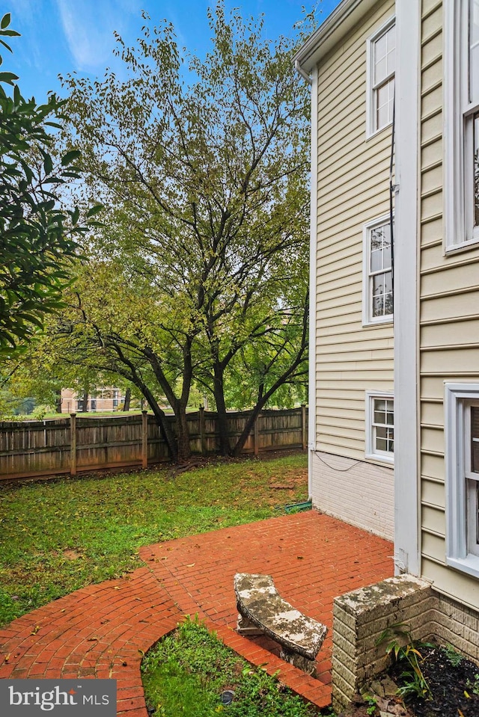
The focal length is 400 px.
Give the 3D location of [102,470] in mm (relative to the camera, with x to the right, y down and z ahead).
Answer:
(-3676, 3021, 10797)

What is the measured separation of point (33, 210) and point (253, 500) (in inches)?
278

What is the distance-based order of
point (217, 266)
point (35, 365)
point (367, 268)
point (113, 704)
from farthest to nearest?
point (217, 266)
point (35, 365)
point (367, 268)
point (113, 704)

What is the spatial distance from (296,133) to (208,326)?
5760 mm

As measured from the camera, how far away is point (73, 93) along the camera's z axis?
31.7 feet

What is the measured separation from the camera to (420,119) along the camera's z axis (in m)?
3.14

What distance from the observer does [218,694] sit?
2904mm

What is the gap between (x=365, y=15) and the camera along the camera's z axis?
6.46m

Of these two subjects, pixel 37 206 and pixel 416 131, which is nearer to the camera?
pixel 37 206

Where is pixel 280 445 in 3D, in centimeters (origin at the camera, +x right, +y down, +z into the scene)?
(144, 307, 1420)

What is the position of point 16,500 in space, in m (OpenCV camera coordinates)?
(-4.52, 2.89, 8.14)

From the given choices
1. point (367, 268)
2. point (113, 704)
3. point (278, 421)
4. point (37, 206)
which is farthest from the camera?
point (278, 421)

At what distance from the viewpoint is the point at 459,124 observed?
2.86m

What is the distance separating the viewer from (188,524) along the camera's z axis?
22.1ft

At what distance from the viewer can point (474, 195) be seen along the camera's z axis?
2816 millimetres

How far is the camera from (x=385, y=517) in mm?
6070

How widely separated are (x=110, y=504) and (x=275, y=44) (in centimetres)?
1142

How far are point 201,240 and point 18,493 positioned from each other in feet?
25.6

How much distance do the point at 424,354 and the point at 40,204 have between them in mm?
2808

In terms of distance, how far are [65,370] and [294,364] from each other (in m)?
6.75

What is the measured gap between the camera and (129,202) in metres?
10.7

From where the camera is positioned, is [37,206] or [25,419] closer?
[37,206]

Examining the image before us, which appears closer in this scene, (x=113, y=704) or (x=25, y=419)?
(x=113, y=704)
